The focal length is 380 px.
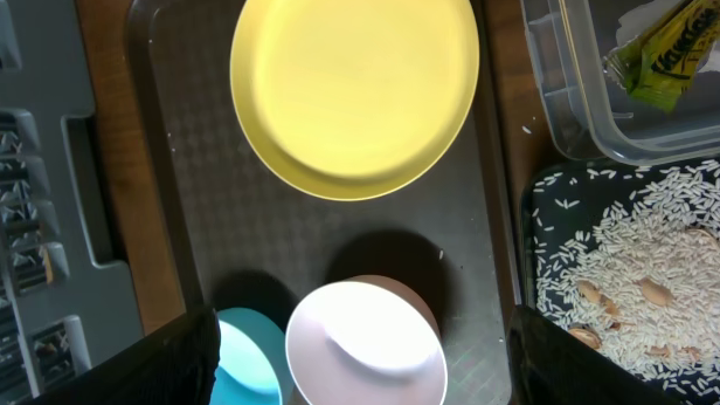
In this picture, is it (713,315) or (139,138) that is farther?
(139,138)

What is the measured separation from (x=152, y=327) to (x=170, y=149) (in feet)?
0.64

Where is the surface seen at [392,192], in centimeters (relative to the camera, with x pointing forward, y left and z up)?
(28.4, -2.4, 0.7)

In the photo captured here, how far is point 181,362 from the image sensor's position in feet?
0.28

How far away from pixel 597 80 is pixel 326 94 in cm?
18.7

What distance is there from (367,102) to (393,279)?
136mm

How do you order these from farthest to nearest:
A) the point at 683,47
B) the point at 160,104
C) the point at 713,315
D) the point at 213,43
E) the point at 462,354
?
the point at 160,104, the point at 213,43, the point at 462,354, the point at 713,315, the point at 683,47

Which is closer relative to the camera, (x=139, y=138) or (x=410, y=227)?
(x=410, y=227)

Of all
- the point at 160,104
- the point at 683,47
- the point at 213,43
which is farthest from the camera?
the point at 160,104

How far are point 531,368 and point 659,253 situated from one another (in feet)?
0.66

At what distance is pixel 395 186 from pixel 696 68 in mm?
169

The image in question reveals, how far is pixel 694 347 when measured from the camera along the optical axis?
0.23 meters

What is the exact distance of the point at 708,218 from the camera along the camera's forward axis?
222mm

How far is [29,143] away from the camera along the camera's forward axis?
328mm

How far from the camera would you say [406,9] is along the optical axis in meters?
0.26

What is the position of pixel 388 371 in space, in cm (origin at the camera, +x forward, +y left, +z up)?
(30.7, -2.3, -13.7)

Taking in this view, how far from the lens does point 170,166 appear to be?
353mm

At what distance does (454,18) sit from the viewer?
0.775 feet

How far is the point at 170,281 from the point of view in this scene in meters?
0.38

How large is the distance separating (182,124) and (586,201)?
0.33 m

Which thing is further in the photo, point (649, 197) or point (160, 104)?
point (160, 104)

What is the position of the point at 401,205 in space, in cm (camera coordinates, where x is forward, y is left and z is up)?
(28.4, -3.1, -0.2)

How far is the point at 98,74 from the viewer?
36.9 centimetres
